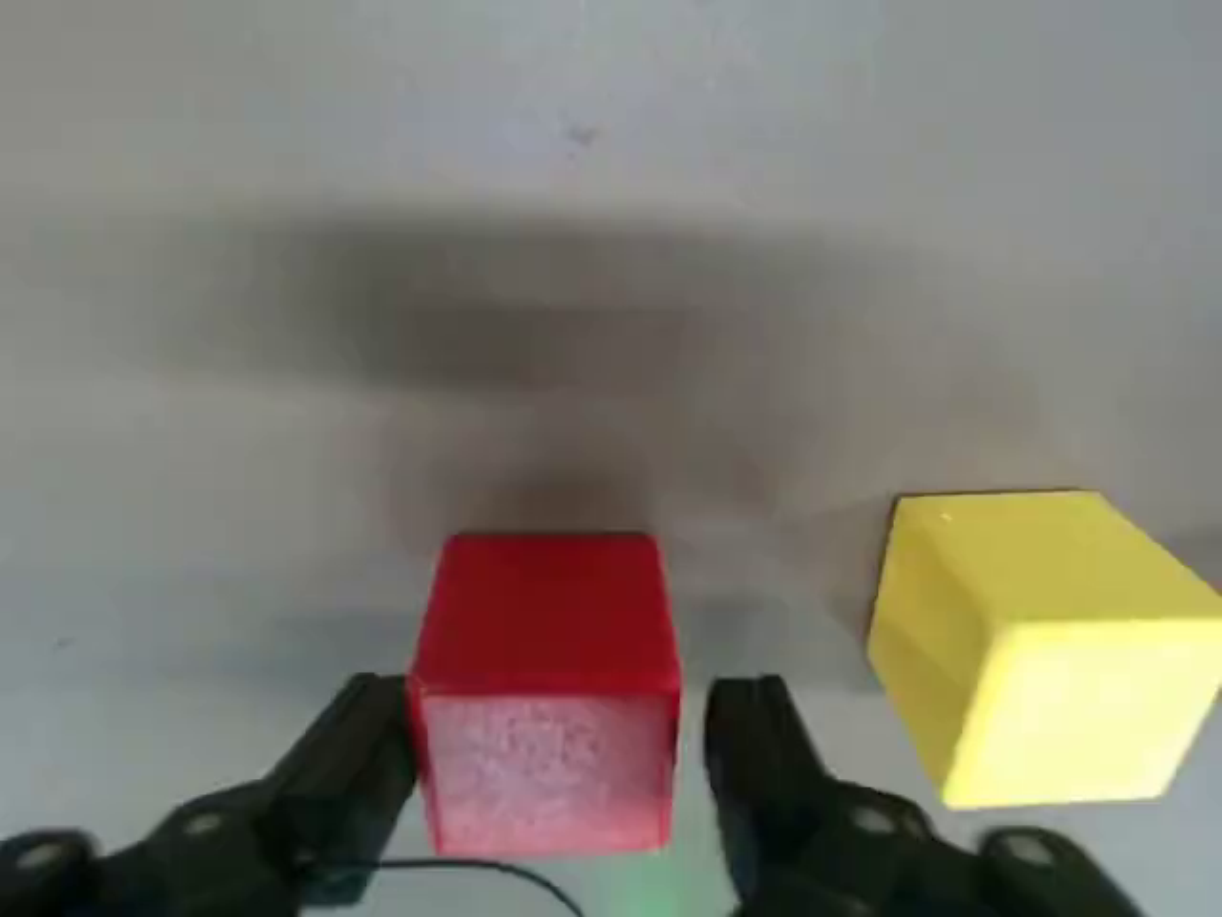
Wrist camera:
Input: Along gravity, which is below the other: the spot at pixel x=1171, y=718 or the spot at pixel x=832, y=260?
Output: the spot at pixel x=832, y=260
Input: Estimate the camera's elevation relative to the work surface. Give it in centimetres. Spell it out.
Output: fourteen centimetres
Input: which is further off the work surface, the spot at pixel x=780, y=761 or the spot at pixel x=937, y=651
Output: the spot at pixel x=780, y=761
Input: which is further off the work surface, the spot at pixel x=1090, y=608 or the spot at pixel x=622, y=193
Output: the spot at pixel x=1090, y=608
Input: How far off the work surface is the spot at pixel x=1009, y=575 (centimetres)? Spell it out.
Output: three centimetres
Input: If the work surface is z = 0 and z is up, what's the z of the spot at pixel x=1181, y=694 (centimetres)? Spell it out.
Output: five centimetres
